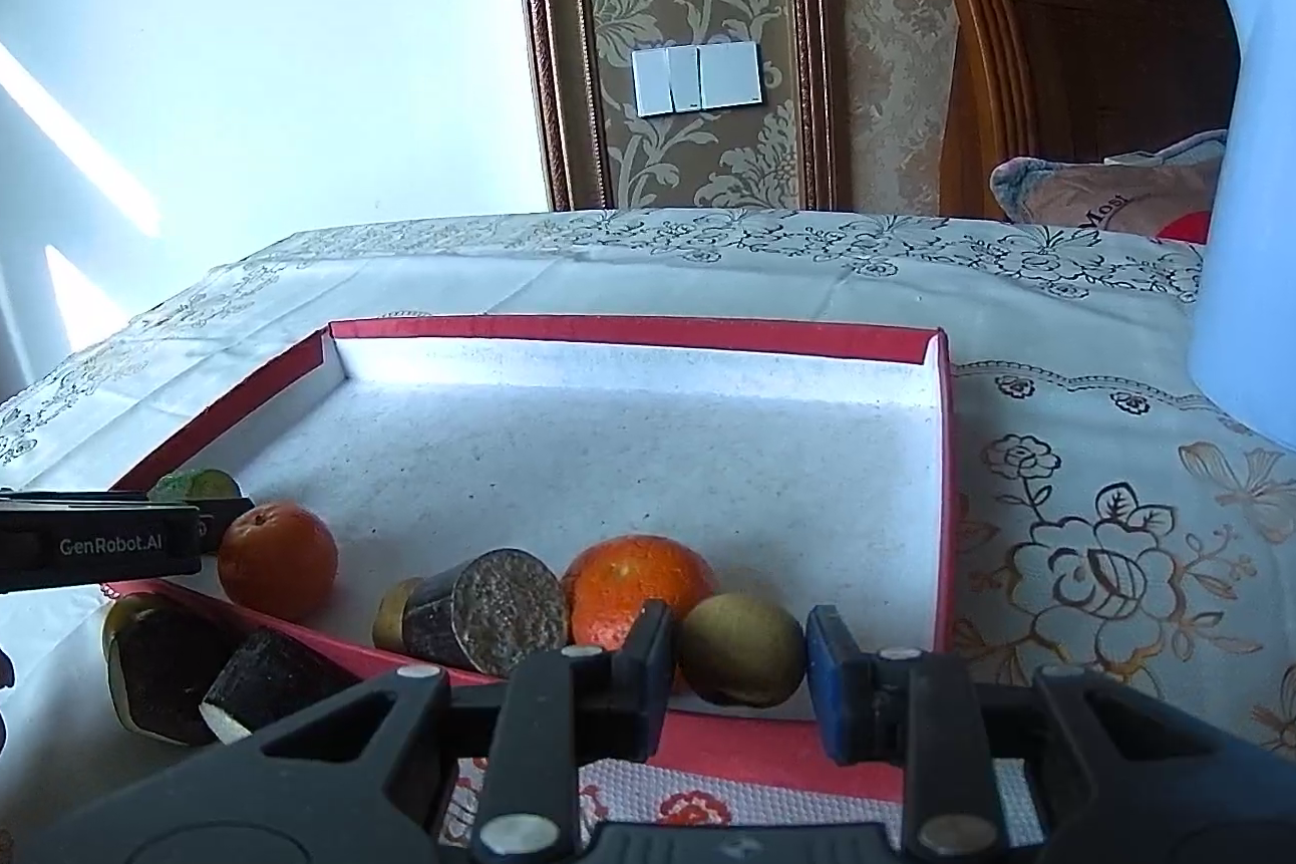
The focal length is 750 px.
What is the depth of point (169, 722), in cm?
15.9
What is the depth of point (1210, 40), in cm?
121.1
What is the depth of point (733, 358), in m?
0.315
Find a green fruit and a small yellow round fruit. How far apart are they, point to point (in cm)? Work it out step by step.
Green fruit: at (190, 484), depth ≈ 23.4 cm
Small yellow round fruit: at (741, 651), depth ≈ 12.9 cm
Offset in the image plane ≈ 21.5 cm
Depth offset = 23.4 - 12.9 = 10.5 cm
Straight-line distance = √(offset in the image plane² + depth offset²) = √(21.5² + 10.5²) = 23.9 cm
